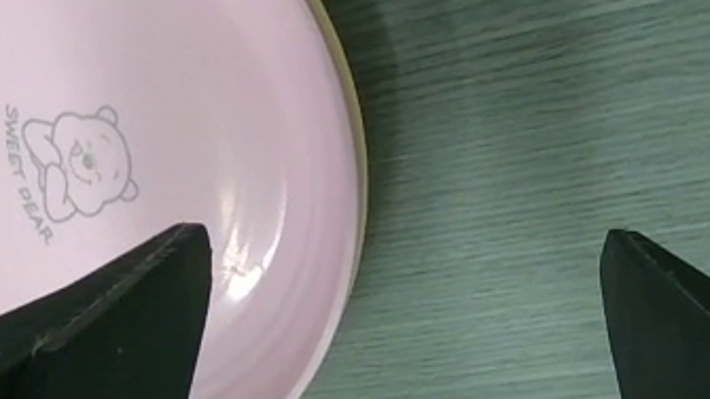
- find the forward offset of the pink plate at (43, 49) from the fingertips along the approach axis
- It's 3.9 inches.
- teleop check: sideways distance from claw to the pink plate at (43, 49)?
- Close to 4.4 inches to the left.
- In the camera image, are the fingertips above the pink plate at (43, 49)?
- No.
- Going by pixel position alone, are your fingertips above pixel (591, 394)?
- Yes.
